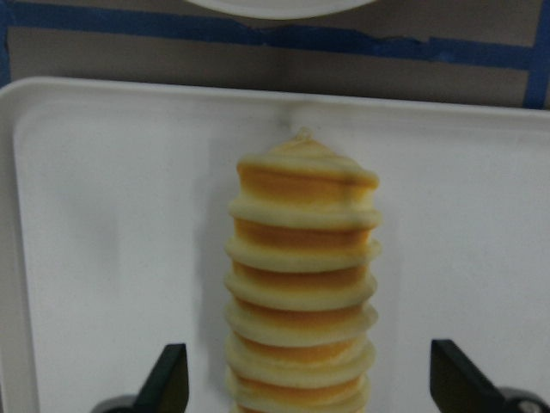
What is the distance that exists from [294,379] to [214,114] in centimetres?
11.7

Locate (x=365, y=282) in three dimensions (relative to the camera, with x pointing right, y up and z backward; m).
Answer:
(0.036, -0.031, -0.162)

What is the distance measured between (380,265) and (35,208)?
16.8 centimetres

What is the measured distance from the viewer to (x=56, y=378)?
211 millimetres

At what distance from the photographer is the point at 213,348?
20.7 cm

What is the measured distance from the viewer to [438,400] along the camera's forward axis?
0.456 ft

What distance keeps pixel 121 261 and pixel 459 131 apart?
0.560 ft

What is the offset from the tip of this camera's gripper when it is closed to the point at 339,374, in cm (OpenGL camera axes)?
(1.3, -1.0, 0.0)

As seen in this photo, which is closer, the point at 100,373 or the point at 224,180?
the point at 224,180

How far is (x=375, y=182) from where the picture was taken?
175 millimetres

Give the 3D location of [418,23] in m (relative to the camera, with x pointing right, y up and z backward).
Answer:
(0.061, 0.079, -0.172)

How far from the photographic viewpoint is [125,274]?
19.7 centimetres

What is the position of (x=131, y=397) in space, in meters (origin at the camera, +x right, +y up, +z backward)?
(-0.078, -0.102, -0.214)

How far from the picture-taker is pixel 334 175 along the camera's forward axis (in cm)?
14.8

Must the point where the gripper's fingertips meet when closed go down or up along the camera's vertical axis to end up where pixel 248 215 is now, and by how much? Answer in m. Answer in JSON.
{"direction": "up", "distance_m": 0.054}

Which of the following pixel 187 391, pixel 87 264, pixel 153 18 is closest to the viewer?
pixel 187 391

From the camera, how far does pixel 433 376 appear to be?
0.143 metres

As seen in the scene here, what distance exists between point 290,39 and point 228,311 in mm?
120

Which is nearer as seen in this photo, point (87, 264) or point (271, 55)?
point (271, 55)

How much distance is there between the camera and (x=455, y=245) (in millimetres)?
194

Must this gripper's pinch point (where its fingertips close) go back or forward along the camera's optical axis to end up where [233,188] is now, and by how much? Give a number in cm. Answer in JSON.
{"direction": "forward", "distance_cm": 2.7}

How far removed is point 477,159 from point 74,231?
0.193 meters

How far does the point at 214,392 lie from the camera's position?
0.698 feet

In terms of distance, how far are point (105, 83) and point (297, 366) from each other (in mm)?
143

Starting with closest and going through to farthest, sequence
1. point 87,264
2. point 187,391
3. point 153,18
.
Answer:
point 187,391, point 153,18, point 87,264

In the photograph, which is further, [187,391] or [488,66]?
[488,66]

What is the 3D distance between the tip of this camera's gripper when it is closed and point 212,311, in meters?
0.061
